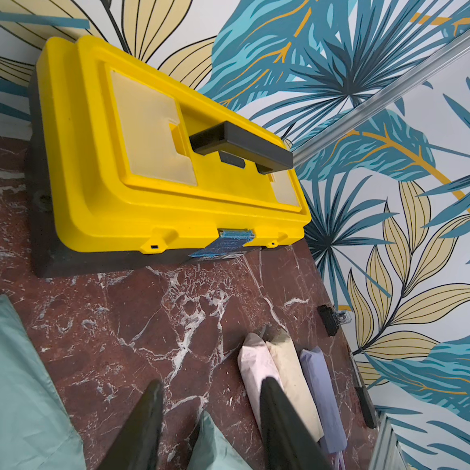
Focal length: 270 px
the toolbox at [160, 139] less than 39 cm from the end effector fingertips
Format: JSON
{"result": true}

